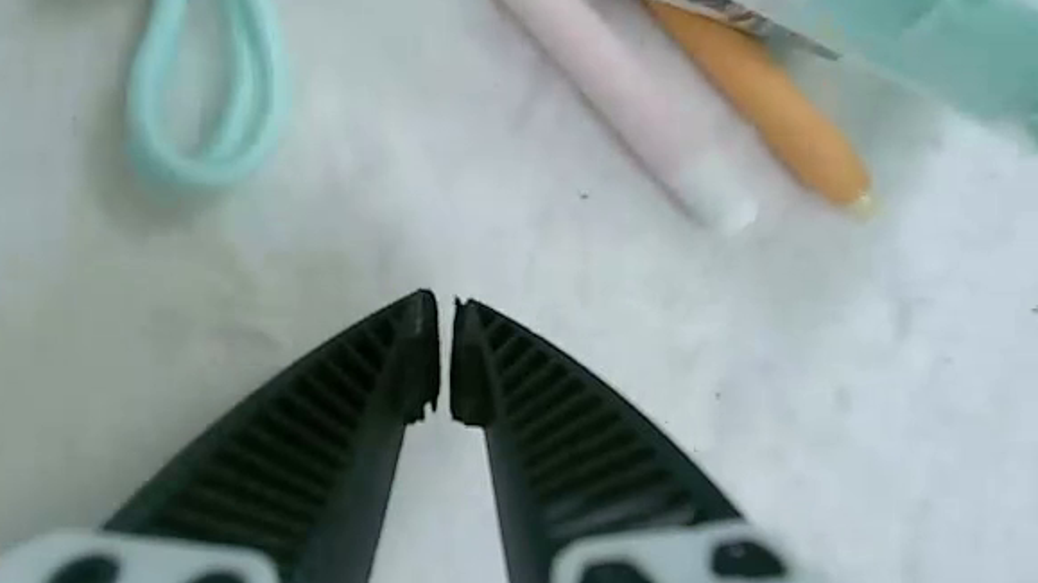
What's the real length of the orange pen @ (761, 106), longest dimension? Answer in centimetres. About 5.3 centimetres, I think.
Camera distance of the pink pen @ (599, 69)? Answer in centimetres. Depth: 15.5 centimetres.
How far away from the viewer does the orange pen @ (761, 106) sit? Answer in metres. Estimated at 0.159 metres.
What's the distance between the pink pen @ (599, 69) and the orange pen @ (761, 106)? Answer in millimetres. Close to 33 millimetres.
